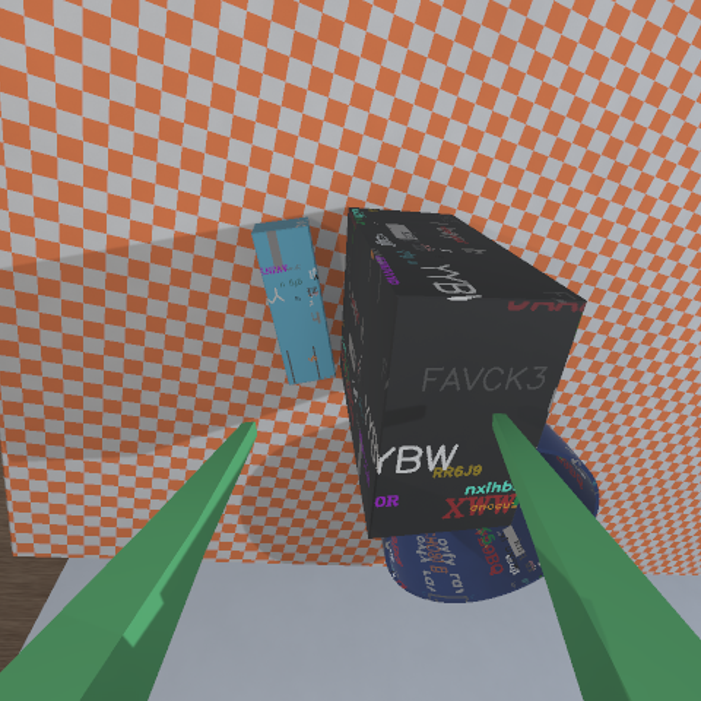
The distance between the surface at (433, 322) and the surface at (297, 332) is 16.7 cm.
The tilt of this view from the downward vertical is 29°.
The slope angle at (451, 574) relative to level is 88°.
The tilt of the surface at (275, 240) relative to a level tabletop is 1°.
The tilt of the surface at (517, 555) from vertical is 2°.
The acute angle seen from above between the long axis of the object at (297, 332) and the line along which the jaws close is 87°.
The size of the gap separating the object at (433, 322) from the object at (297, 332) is 0.6 cm.
